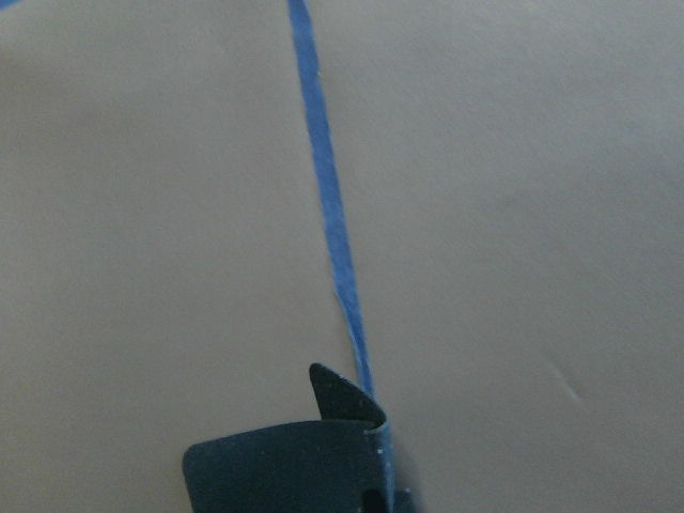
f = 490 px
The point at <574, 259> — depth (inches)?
The distance between the lens and the point at <574, 259> is 7.1in.

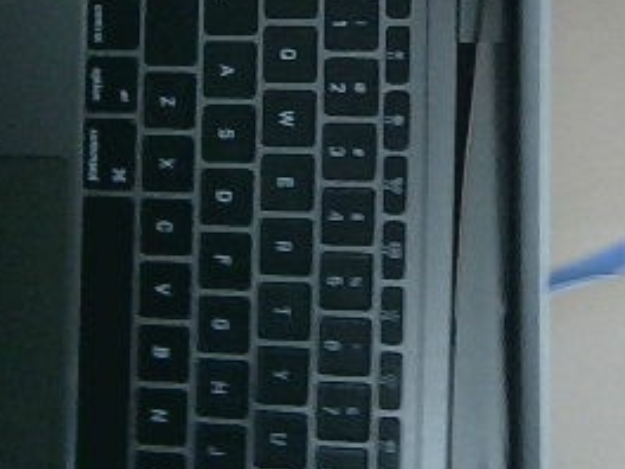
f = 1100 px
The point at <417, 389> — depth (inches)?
The distance between the lens and the point at <417, 389> is 10.9in.

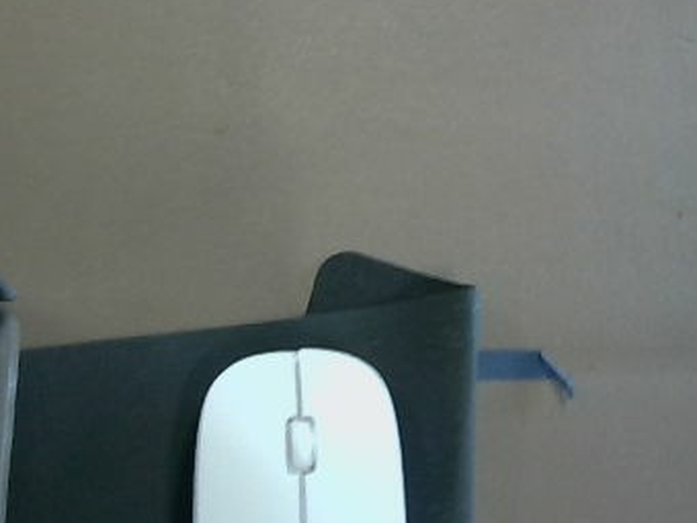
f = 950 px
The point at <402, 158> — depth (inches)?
The distance between the lens and the point at <402, 158> is 12.4in.

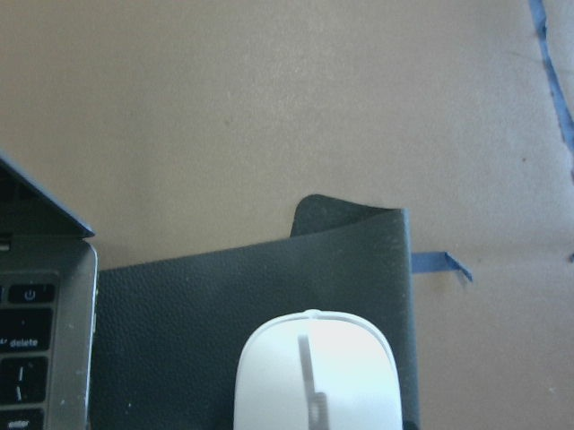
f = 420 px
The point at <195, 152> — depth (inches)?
The distance between the lens and the point at <195, 152> is 7.9in.

